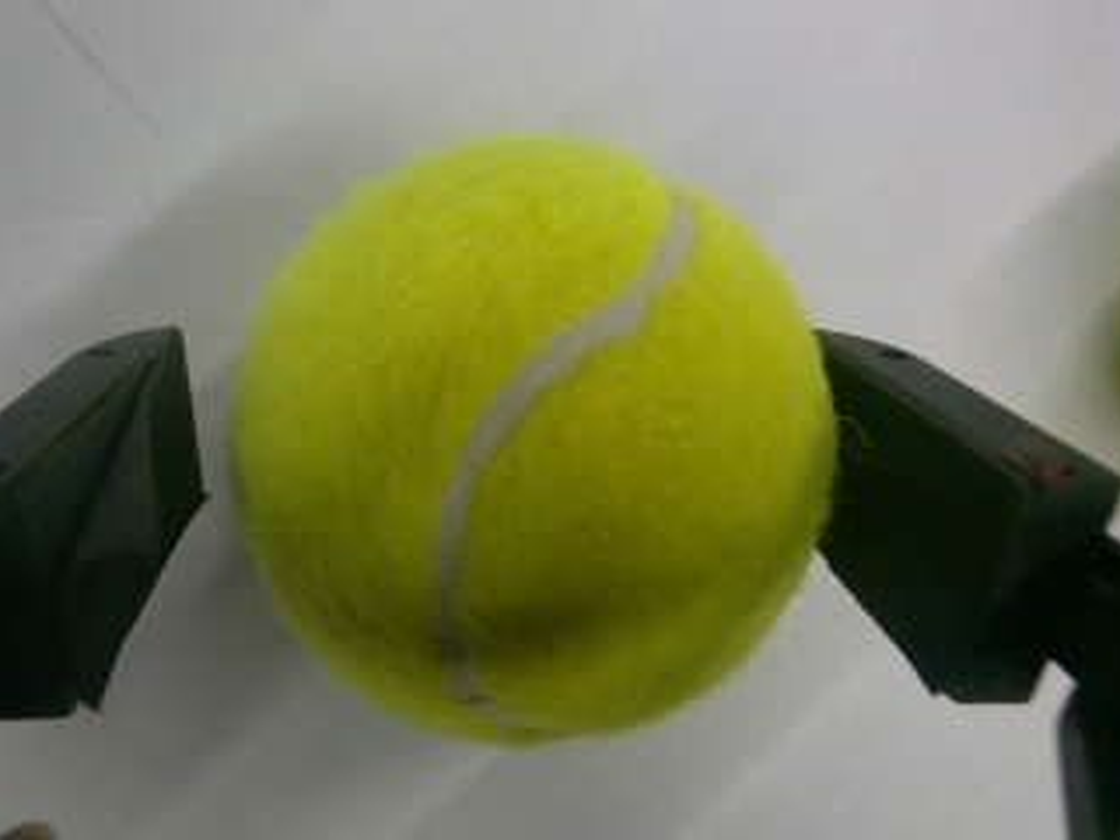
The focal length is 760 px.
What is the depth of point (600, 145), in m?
0.119
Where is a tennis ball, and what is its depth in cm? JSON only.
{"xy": [533, 425], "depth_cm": 6.0}
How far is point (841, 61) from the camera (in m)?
0.125
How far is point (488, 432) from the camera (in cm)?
6.0
